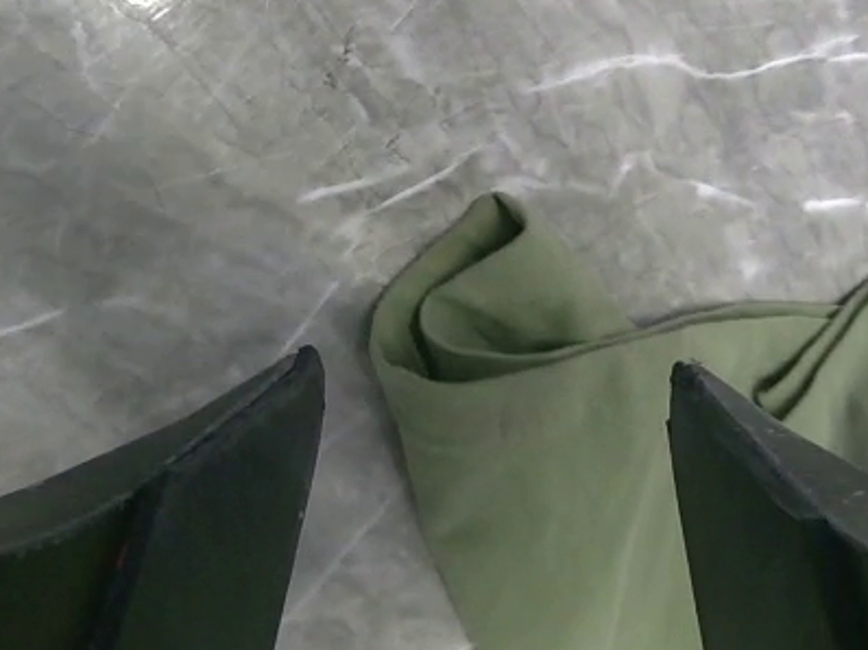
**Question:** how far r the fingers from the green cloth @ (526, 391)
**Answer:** Approx. 0.05 m

